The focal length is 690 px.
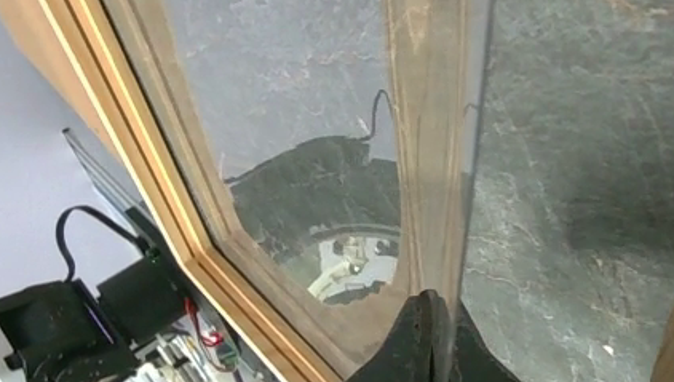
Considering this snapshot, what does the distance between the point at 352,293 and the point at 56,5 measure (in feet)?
0.641

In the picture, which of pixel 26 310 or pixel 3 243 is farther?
pixel 3 243

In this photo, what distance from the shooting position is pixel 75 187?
0.889 meters

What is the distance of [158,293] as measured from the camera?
0.603 metres

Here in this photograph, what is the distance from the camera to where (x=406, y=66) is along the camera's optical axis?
0.145 m

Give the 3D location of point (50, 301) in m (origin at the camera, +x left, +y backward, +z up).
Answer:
(0.221, -0.575, -0.088)

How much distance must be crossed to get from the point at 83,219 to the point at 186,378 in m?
0.773

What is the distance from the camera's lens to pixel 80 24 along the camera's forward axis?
0.352 meters

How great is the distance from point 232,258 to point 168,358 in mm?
1220

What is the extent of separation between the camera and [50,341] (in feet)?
1.814

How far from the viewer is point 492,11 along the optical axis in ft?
0.371

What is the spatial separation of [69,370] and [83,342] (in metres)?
0.023

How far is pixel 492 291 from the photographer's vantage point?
16.5 cm

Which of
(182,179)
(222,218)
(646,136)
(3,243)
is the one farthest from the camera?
(3,243)

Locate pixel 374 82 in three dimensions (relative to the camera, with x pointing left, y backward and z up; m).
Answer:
(-0.009, -0.160, 0.025)

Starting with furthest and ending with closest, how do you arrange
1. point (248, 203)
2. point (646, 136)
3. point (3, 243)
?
point (3, 243)
point (248, 203)
point (646, 136)

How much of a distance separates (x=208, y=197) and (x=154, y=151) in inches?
1.62

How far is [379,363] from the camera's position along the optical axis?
101 millimetres

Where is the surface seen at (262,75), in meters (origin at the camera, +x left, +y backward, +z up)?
(0.021, -0.217, 0.035)

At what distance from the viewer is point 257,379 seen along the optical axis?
628 millimetres

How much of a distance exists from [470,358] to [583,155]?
1.54 inches

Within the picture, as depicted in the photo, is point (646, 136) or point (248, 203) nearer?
point (646, 136)

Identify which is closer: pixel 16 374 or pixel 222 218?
pixel 222 218
